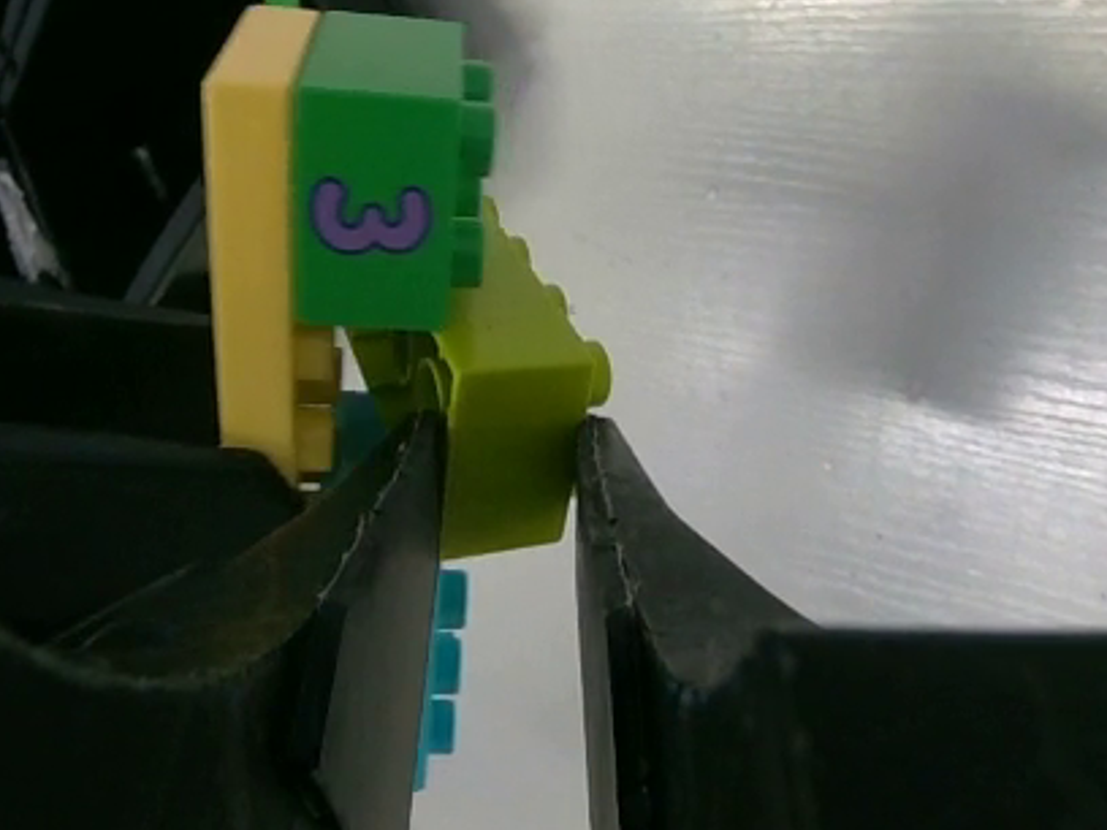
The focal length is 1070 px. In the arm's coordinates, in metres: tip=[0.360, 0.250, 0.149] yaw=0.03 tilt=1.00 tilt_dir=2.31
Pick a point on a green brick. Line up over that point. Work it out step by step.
Green brick: pixel (386, 147)
Going straight down, the gripper lands at: (947, 313)
Gap right in the image ≈ 0.002 m
Gap up in the image ≈ 0.042 m
Image right, in the arm's axes = (cos(yaw), sin(yaw)) = (cos(0.03), sin(0.03)) = (1.000, 0.030)
Image up, in the arm's axes = (-sin(yaw), cos(yaw)) = (-0.030, 1.000)
Move = gap right × image right + gap up × image up = 0.002 × (1.000, 0.030) + 0.042 × (-0.030, 1.000) = (0.001, 0.042) m
Target = tip + move = (0.360, 0.250) + (0.001, 0.042) = (0.361, 0.292) m
Length of the move = √(0.001² + 0.042²) = 0.042 m
Lined up before the move (within 0.02 m)? 0.042 ≥ 0.02, so no
